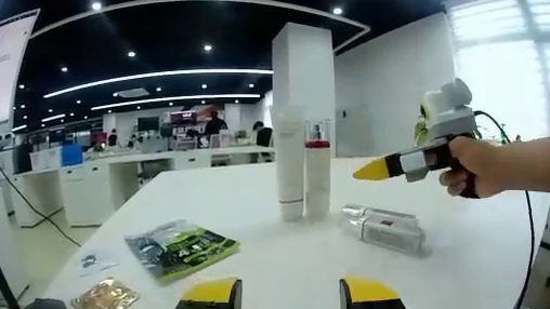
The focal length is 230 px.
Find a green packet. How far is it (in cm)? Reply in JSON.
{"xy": [180, 246], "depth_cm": 26.7}
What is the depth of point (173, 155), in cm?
223.8
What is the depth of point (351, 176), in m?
0.754
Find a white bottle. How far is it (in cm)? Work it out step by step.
Location: (288, 119)
Edges: (276, 164), (303, 162)
Apparent size = √((303 - 276)² + (164 - 162)²) = 27 px
True size ≈ 4.3 cm
Distance from the camera = focal length · true size / apparent size = 230 · 4.3 / 27 = 36.6 cm
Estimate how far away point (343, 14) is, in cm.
256.0
